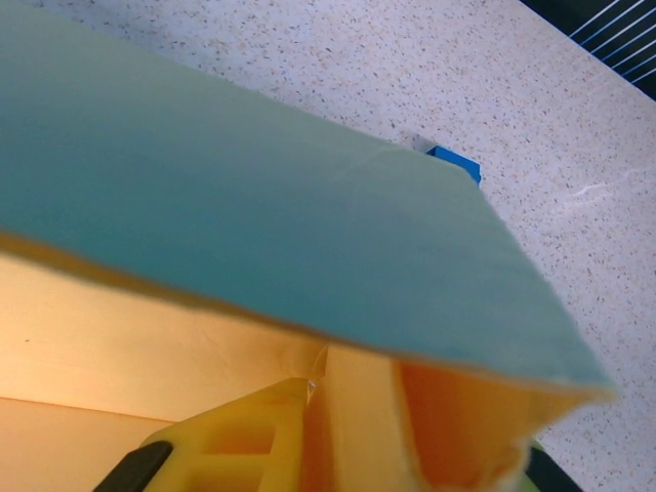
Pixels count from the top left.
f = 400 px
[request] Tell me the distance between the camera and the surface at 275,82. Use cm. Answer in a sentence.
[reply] The estimated depth of the surface at 275,82 from the camera is 26.5 centimeters.
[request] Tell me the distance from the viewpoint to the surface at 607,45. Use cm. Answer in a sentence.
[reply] Along the camera's viewing axis, the surface at 607,45 is 45.1 centimeters out.
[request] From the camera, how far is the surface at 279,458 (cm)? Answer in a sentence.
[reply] The camera is separated from the surface at 279,458 by 6.0 centimeters.
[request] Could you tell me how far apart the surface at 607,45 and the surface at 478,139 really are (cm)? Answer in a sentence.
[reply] The surface at 607,45 and the surface at 478,139 sit about 26.5 centimeters from each other.
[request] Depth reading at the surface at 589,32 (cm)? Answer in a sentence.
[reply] The surface at 589,32 sits 44.2 centimeters from the camera.
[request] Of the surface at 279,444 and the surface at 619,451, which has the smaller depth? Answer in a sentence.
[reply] Between the surface at 619,451 and the surface at 279,444, the nearer to the camera turns out to be the surface at 279,444.
